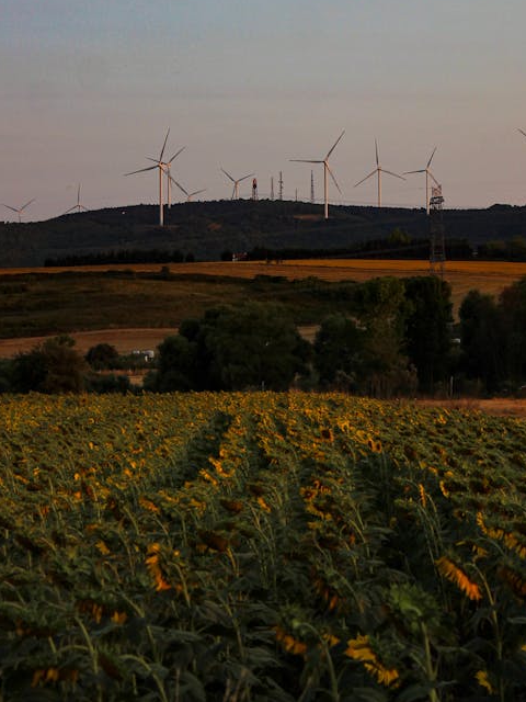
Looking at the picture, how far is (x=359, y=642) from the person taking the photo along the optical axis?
5.86 meters

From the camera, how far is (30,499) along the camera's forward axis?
1337cm

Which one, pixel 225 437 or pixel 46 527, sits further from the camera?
pixel 225 437

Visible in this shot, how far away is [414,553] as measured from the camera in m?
12.4

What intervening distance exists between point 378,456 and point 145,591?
1223 centimetres

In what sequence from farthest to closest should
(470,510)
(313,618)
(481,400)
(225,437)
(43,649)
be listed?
(481,400) > (225,437) > (470,510) > (313,618) > (43,649)

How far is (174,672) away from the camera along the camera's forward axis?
272 inches

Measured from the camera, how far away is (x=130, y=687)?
6.21 meters

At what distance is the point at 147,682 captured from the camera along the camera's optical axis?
6836 mm

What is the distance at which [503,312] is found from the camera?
7794 centimetres

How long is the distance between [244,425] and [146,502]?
20.5 m

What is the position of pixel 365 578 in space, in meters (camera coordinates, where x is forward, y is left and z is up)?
(9.76, -0.81, -1.79)

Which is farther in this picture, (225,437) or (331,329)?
(331,329)

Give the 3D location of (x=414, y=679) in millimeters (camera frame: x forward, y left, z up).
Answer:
(6804, -834, -1801)

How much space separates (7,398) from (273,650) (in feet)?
173

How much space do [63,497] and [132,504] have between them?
1.33 m

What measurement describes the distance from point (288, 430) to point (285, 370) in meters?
51.0

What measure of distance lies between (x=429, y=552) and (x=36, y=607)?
17.3ft

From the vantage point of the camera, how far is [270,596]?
350 inches

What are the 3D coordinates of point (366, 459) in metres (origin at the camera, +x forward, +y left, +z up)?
(20.19, -1.70, -1.77)

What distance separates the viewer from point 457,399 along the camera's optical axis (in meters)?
66.3

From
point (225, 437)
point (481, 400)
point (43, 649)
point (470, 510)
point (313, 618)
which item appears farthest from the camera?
point (481, 400)

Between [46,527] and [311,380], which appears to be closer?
[46,527]
